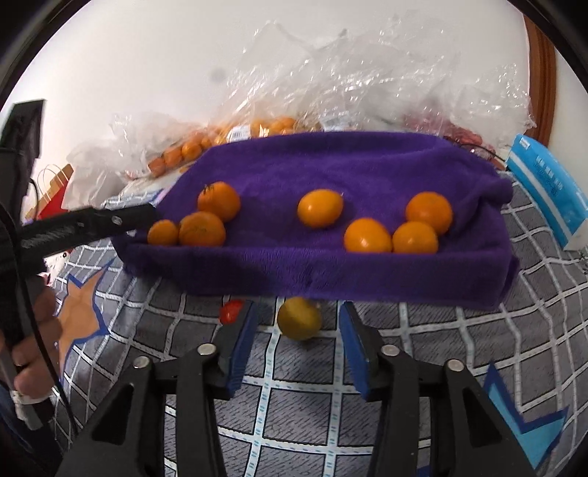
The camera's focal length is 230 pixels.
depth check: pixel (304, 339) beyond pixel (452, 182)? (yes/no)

no

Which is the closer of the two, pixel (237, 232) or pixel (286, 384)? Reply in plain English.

Of pixel (286, 384) and pixel (237, 232), the one nearer the lens is pixel (286, 384).

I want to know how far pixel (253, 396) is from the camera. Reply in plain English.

Seen from the camera, pixel (253, 396) lies at a depth of 11.5 cm.

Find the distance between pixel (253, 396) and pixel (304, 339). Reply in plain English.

distance from pixel (253, 396) to pixel (304, 339) is roughly 4.9 cm

